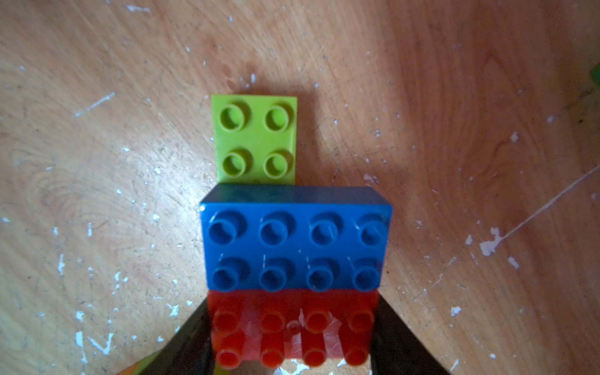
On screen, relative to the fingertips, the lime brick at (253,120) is higher.
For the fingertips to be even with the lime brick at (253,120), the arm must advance 0.6 in.
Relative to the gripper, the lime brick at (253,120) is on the left.
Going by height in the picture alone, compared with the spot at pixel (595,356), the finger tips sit higher.
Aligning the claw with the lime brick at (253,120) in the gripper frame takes 0.6 in to the left and 2.9 in up.
